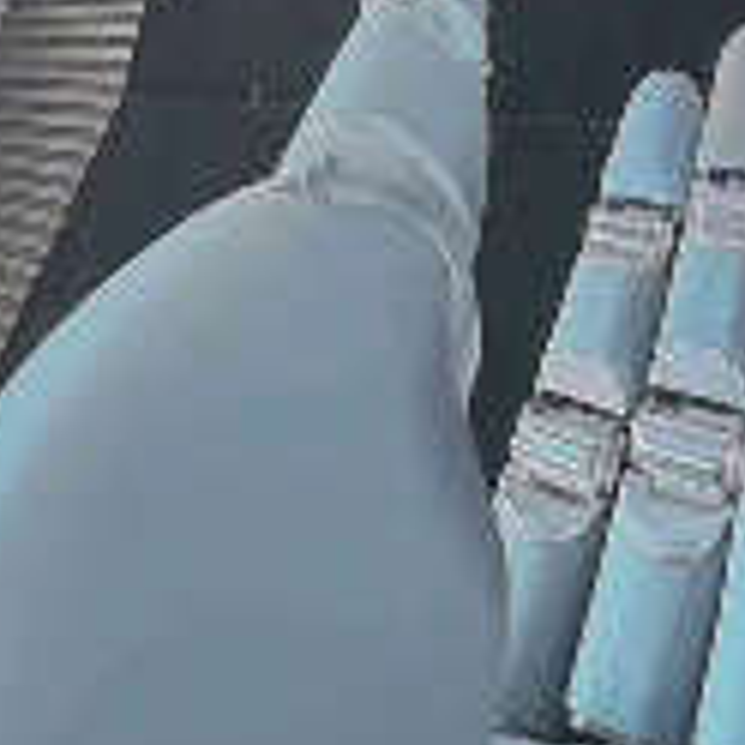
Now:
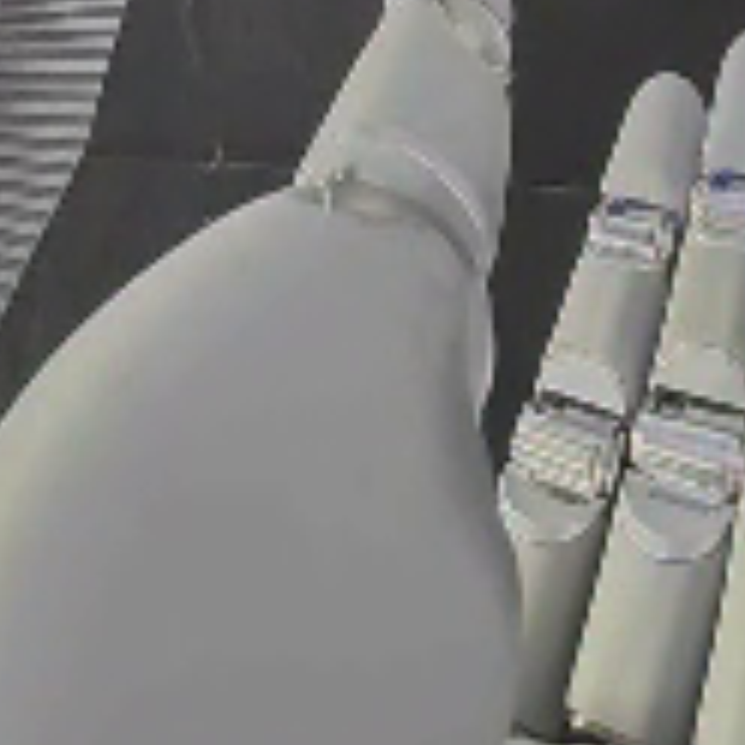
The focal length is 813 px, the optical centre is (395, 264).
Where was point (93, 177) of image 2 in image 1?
[131, 118]
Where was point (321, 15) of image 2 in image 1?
out of view
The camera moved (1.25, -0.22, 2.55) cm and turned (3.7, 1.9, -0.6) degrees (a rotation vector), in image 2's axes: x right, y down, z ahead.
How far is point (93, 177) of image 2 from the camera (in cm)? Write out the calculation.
In image 1: (131, 118)
Lens distortion: too large to triangulate
Depth by eye: about 116.4 cm
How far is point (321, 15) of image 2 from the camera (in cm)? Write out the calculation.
In image 1: out of view, so can't triangulate
Depth by eye: about 105.8 cm
